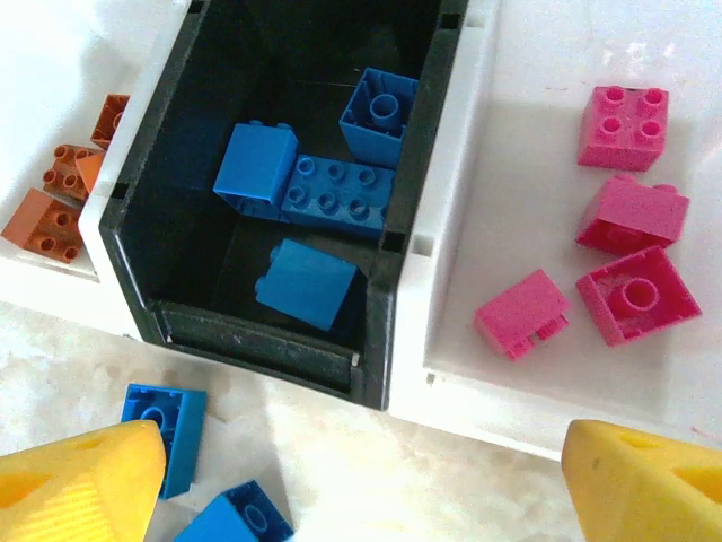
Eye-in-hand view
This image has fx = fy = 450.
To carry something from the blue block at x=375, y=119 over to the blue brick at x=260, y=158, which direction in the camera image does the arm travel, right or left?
left
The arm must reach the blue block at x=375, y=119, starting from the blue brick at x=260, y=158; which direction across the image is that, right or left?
right
